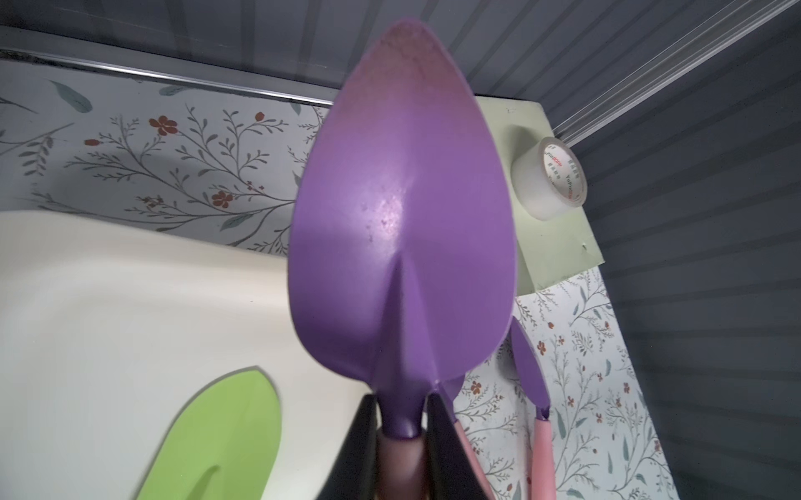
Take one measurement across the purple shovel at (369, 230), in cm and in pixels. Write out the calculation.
True span ≈ 6.3 cm
Edges: (290, 230), (514, 230)
Apparent span = 514 − 290 = 224 px
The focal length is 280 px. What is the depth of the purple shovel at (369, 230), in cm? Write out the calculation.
Distance from the camera = focal length × true span / apparent span = 280 × 6.3 / 224 = 7.9 cm
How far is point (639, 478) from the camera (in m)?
0.411
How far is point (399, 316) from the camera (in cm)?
7.7
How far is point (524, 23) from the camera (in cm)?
33.7
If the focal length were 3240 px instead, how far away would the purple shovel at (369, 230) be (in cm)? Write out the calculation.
Distance from the camera = focal length × true span / apparent span = 3240 × 6.3 / 224 = 91.1 cm
